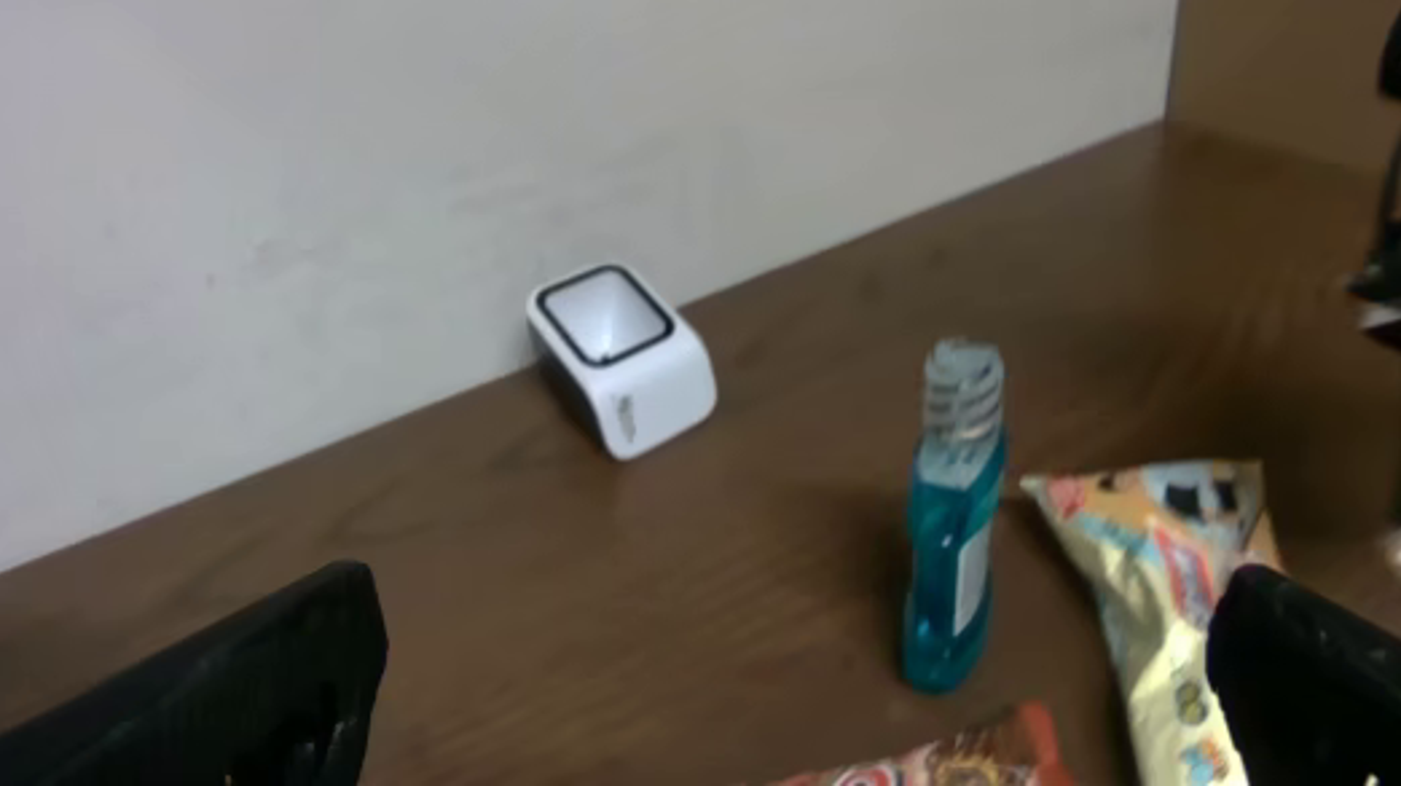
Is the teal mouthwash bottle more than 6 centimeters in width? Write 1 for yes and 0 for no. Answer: 0
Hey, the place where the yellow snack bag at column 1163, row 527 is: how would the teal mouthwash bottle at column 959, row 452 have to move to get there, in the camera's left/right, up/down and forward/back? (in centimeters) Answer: 11.6 centimeters to the right; 5.0 centimeters down; 7.1 centimeters forward.
